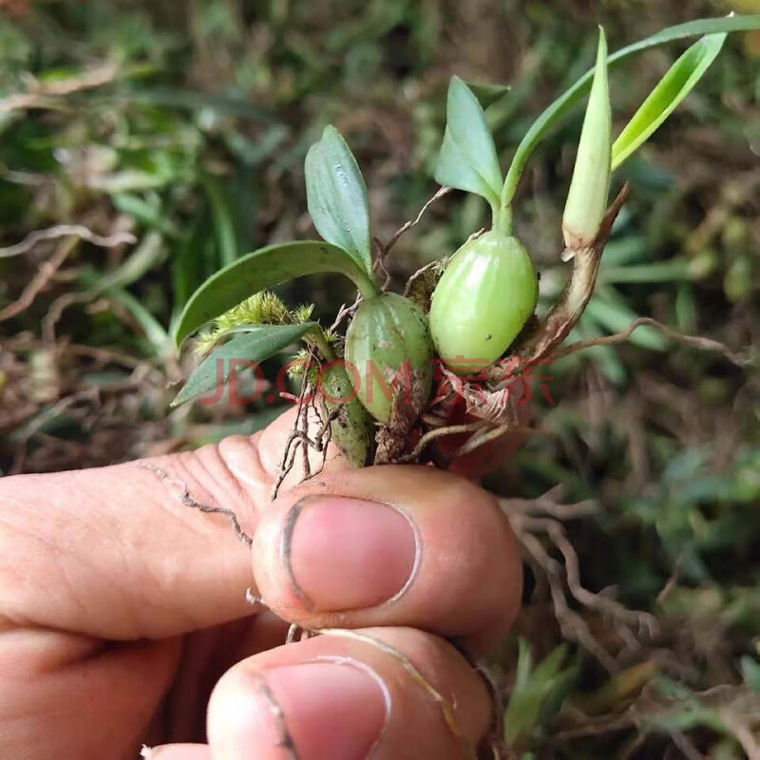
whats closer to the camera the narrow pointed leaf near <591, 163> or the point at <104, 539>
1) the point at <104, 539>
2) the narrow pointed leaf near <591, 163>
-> 2
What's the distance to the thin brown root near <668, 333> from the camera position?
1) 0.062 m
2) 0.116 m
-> 2
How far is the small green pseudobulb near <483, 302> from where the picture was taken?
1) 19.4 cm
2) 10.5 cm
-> 2
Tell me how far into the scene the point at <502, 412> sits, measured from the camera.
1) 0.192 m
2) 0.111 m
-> 2
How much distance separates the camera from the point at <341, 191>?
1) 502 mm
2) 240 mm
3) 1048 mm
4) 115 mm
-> 4
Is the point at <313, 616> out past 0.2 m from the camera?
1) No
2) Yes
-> 1
